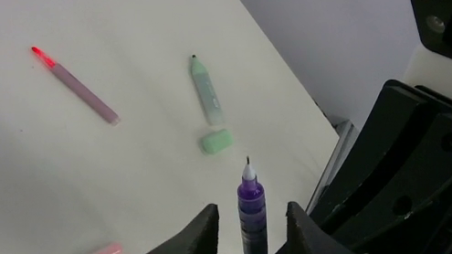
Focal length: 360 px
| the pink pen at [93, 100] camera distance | 14.5 in. |
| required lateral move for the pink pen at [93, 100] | Left. |
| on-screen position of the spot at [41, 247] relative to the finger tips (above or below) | Below. |
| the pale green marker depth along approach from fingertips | 11.1 in. |
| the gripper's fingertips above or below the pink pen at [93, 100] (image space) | Below. |
